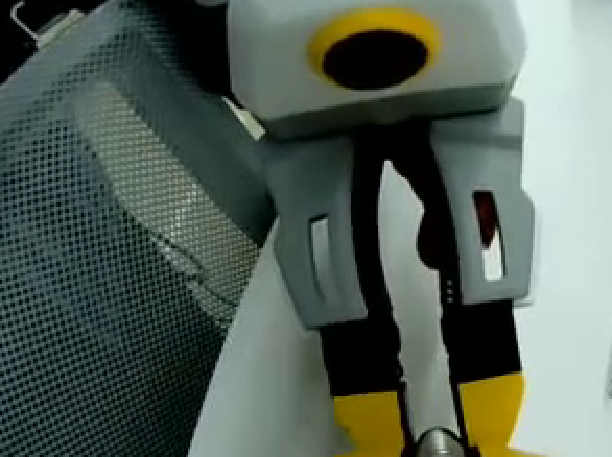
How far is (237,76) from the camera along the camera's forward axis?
0.338ft

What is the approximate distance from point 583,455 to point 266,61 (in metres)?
0.214

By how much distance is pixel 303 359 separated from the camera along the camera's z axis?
0.225m

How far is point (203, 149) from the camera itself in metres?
0.254

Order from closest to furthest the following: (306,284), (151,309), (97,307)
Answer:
(306,284) → (97,307) → (151,309)

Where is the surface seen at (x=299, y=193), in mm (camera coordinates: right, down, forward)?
(-2, -11, 136)

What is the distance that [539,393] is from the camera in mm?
185

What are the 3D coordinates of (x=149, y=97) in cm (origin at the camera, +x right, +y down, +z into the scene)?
(-9.0, -7.0, 22.5)

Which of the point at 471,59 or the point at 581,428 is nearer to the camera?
the point at 471,59

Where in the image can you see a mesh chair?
[82,268]

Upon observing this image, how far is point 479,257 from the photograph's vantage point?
0.389 ft

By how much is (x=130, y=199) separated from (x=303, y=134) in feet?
0.448

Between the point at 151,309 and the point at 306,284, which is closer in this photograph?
the point at 306,284

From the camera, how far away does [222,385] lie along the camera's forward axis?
227mm

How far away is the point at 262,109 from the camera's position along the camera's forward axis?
0.114m

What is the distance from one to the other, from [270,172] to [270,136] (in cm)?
1.1

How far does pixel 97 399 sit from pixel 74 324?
4.4 cm

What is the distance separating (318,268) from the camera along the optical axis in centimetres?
13.5
